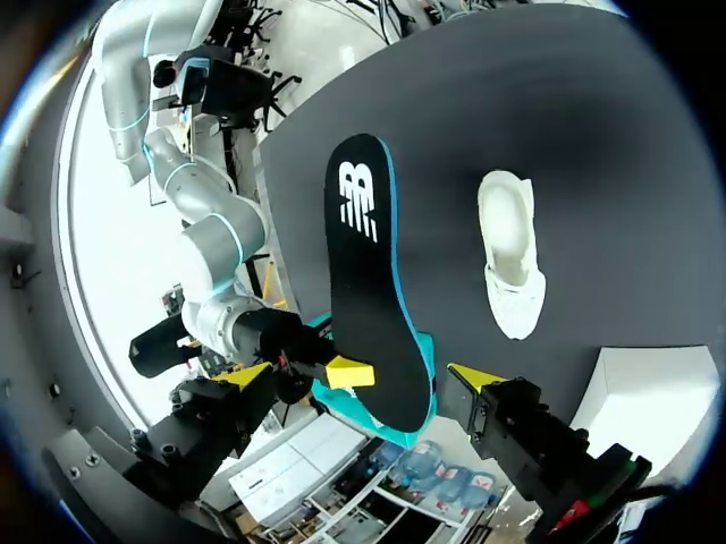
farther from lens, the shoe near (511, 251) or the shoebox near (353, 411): shoebox
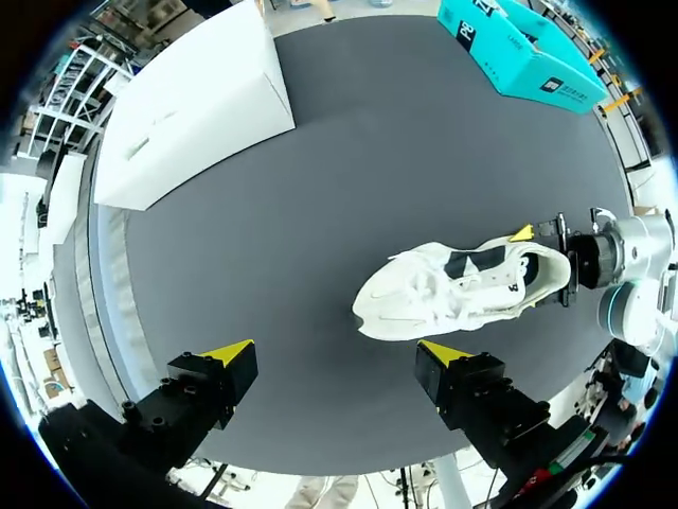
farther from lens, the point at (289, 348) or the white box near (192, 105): point at (289, 348)
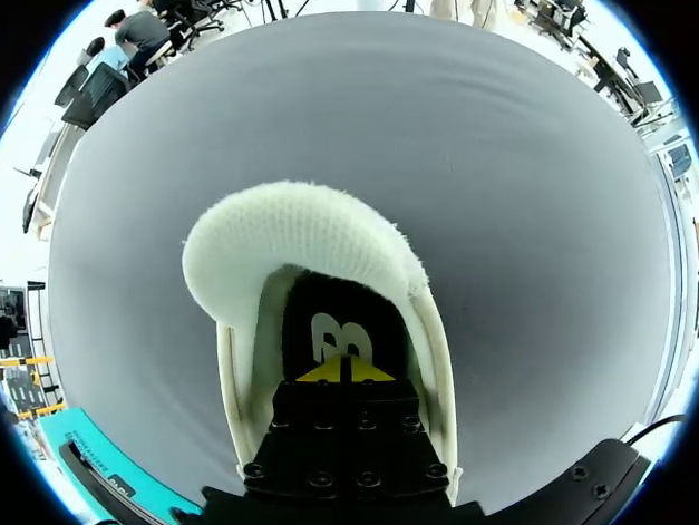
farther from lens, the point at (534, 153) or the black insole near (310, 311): point at (534, 153)
